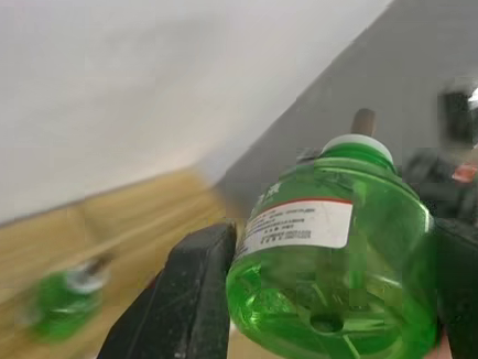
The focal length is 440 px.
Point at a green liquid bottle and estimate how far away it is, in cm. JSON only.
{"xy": [332, 289], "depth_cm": 8.3}
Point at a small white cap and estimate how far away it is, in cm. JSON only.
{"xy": [348, 139], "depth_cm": 12.4}
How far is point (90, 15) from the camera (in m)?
0.237
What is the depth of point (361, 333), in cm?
9.2
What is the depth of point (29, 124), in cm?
27.5
